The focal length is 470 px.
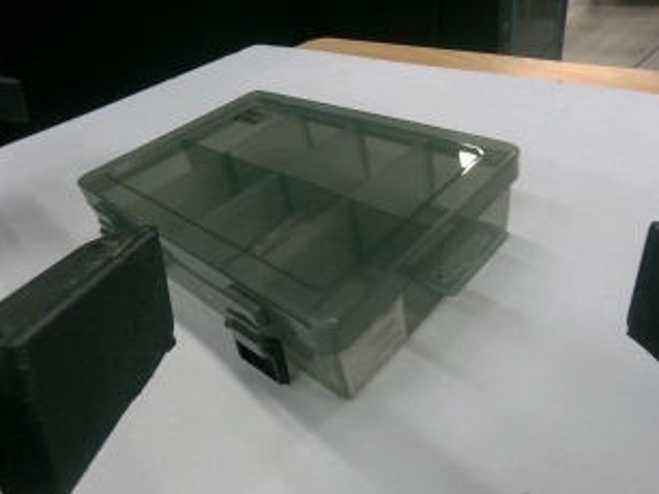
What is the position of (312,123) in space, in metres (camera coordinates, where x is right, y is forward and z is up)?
(-0.010, 0.297, 0.078)

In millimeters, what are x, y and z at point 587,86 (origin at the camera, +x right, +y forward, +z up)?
(200, 345, 124)

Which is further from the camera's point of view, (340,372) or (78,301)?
(340,372)

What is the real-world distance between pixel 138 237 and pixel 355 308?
0.083 m

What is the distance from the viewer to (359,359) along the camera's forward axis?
0.167m

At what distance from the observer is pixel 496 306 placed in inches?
7.76

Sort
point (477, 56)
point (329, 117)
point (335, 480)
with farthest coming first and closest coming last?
point (477, 56), point (329, 117), point (335, 480)

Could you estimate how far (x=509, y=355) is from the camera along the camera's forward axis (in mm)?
177

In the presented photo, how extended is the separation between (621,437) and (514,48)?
5.339 ft

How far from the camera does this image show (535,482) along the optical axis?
0.139 meters

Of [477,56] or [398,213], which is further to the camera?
[477,56]

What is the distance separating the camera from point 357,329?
156mm

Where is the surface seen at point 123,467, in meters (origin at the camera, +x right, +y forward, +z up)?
(-0.074, 0.174, -0.080)

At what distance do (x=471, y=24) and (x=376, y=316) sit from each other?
1451 millimetres

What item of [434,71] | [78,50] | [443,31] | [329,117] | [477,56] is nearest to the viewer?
[329,117]

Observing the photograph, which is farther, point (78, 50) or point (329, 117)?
point (78, 50)

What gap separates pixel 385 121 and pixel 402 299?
0.123 m

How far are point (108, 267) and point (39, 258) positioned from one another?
266 millimetres

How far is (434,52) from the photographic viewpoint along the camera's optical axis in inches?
21.02

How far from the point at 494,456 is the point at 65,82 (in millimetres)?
891

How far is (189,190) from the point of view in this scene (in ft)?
0.851

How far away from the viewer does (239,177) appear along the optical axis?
270 mm

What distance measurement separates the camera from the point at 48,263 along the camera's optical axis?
294mm
